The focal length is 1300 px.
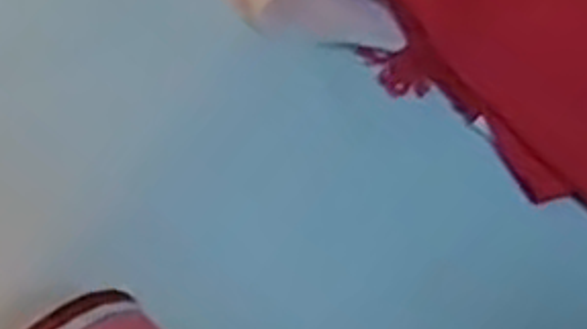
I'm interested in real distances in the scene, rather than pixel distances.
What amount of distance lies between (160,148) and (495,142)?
0.603 feet

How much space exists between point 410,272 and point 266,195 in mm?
87

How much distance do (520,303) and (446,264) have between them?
0.043m

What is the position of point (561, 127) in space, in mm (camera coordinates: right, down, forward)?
(144, -20, 700)

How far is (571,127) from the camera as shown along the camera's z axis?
0.698m

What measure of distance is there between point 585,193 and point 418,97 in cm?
10.8

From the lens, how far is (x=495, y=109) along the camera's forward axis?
0.718m

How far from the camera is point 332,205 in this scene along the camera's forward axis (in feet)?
2.289

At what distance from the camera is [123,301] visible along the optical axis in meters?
0.588

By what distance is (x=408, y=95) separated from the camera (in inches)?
28.89

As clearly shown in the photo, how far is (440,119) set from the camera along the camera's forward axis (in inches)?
28.45

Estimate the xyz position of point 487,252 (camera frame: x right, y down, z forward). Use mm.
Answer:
(101, 46, 681)

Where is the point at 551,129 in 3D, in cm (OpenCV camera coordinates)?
(13.8, -1.9, 70.1)

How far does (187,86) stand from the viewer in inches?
28.17

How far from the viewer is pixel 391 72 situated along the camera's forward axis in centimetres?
74.6

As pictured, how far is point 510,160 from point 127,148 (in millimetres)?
208

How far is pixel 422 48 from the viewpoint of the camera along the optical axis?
29.15 inches

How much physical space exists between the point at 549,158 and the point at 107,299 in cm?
25.6
